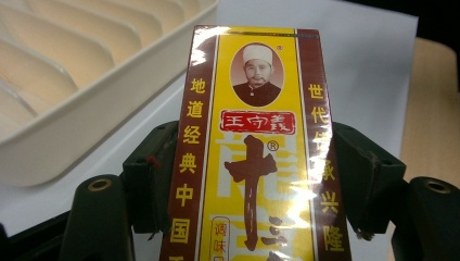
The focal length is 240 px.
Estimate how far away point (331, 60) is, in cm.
25.2
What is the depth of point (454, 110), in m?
0.22
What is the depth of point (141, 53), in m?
0.16
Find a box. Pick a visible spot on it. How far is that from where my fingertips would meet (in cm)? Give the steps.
Where the fingertips would meet: pixel (251, 144), depth ≈ 11.2 cm
Box: pixel (256, 210), depth ≈ 7.1 cm
Forward = object depth − fingertip depth = 7.1 − 11.2 = -4.1 cm
Right of the fingertips ≈ -0.2 cm
Down from the fingertips ≈ 1.8 cm
Distance = √(forward² + right² + down²) = √((-4.1)² + (-0.2)² + 1.8²) = 4.5 cm
